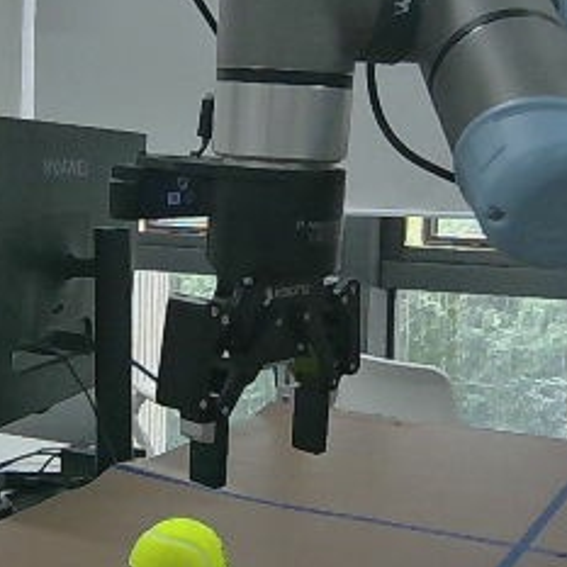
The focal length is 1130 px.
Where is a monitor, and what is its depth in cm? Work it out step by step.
Location: (15, 283)
Opposite edges: (10, 425), (24, 121)
Apparent span = √((24 − 10)² + (425 − 121)²) = 304 px
Physical span ≈ 31.0 cm
Distance from the camera = focal length × physical span ÷ apparent span = 1130 × 31.0 ÷ 304 = 115.2 cm
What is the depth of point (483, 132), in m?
0.525
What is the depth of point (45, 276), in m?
1.198
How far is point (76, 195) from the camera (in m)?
1.257
